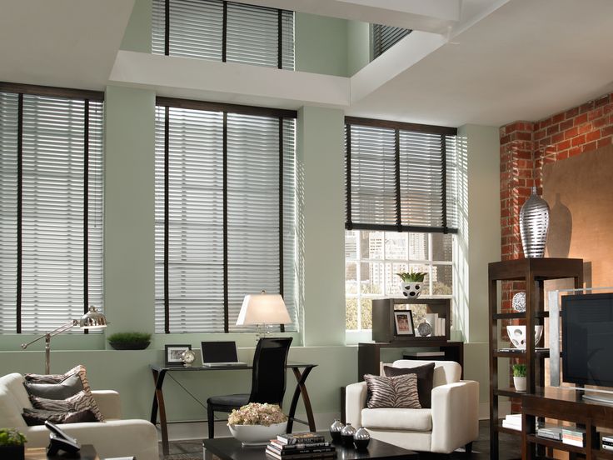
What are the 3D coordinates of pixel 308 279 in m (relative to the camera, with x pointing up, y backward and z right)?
(-0.50, -7.64, 0.02)

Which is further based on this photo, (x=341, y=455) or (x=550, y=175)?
(x=550, y=175)

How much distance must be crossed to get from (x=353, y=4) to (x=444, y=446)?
3.38 metres

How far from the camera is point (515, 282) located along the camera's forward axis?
827cm

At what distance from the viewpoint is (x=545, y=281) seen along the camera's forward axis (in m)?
6.73

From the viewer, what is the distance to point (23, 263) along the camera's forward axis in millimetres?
6910

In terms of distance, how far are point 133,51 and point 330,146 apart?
2.18 metres

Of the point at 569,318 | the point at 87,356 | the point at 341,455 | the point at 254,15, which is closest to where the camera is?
the point at 341,455

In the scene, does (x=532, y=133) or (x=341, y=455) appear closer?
(x=341, y=455)

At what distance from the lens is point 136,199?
7.10m

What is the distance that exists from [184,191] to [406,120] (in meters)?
2.62

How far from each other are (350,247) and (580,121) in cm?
267

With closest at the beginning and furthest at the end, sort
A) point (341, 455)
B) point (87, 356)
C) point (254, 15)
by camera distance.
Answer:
point (341, 455), point (87, 356), point (254, 15)

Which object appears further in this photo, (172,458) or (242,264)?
(242,264)

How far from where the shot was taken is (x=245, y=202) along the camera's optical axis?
7688 mm

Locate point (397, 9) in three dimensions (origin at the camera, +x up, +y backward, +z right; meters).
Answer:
(1.65, -5.63, 0.68)

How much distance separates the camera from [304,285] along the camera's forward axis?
763cm

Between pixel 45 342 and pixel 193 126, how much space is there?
253 centimetres

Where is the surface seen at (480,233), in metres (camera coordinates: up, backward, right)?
(-0.04, -8.35, 1.93)

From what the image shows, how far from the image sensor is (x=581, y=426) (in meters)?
5.36

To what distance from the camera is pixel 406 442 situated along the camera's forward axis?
588 cm

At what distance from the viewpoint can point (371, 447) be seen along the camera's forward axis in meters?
4.64

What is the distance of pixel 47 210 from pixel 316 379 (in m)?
3.07
